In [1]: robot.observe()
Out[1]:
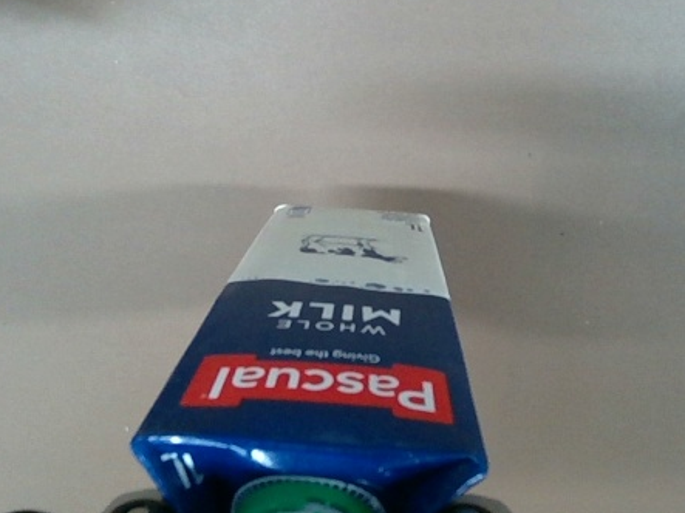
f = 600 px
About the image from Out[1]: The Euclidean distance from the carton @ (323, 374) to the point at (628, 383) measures 36.2 centimetres.
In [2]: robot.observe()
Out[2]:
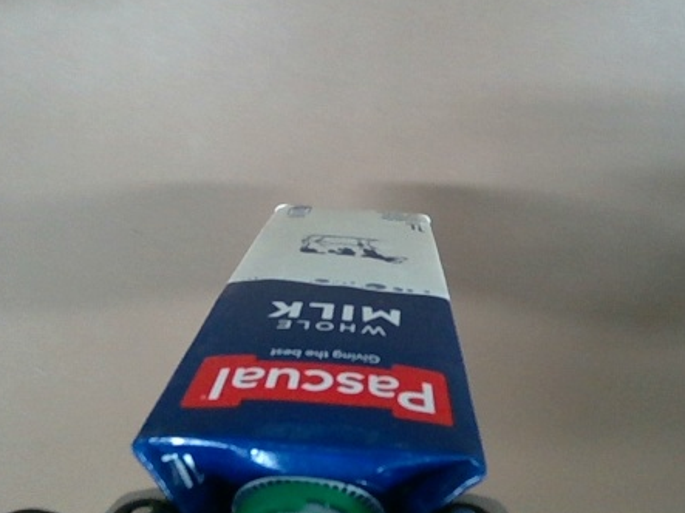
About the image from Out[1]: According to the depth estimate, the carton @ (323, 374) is 14.4 centimetres from the camera.
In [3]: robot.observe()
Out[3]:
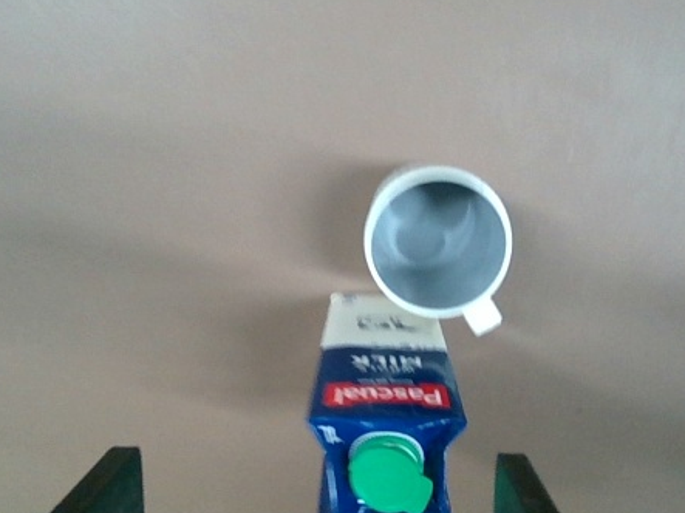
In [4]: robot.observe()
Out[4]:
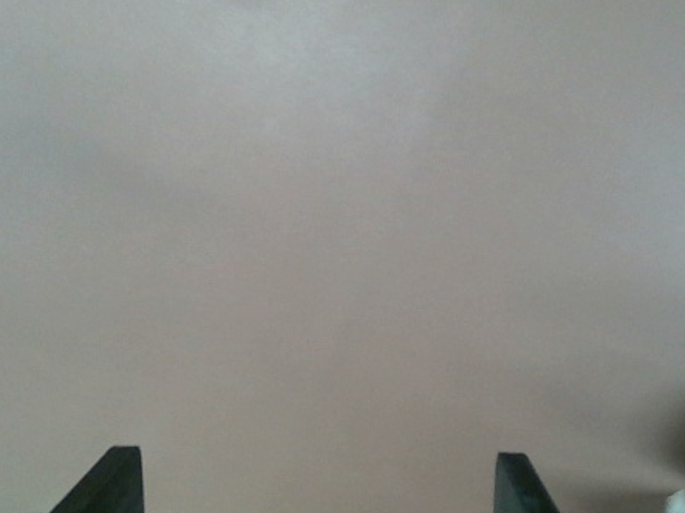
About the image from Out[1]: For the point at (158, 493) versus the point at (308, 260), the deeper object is the point at (308, 260).
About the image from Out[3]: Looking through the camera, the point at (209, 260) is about 44.1 centimetres away.
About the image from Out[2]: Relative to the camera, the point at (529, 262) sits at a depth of 45.3 centimetres.
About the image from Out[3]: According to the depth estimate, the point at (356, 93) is 40.9 centimetres from the camera.
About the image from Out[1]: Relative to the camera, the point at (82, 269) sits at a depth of 41.9 centimetres.
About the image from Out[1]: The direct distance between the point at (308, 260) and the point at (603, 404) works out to 31.4 centimetres.
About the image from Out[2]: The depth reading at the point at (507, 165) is 43.2 centimetres.
